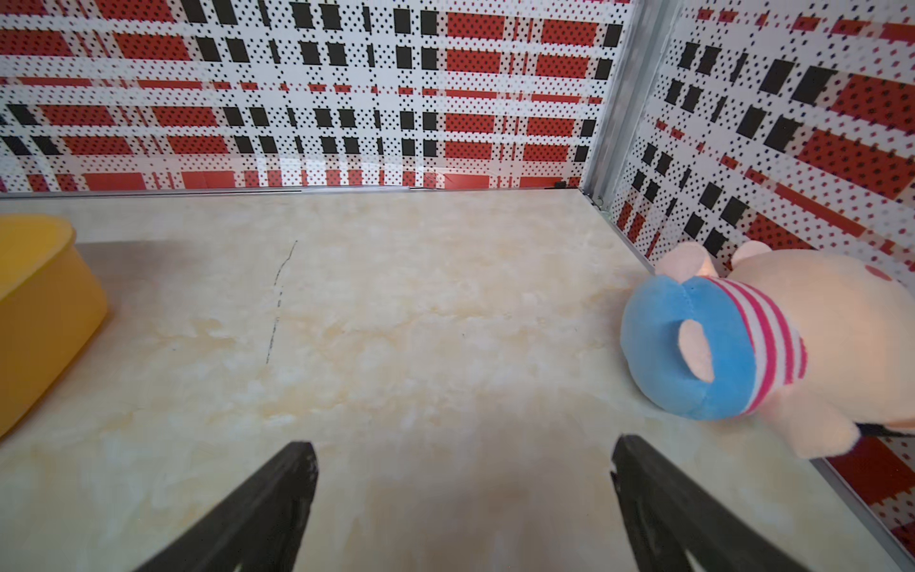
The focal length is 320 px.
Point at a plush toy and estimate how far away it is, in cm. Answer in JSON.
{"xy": [789, 340], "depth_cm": 18.1}
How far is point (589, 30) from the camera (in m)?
0.40
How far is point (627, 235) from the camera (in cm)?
46.0
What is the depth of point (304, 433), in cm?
19.7
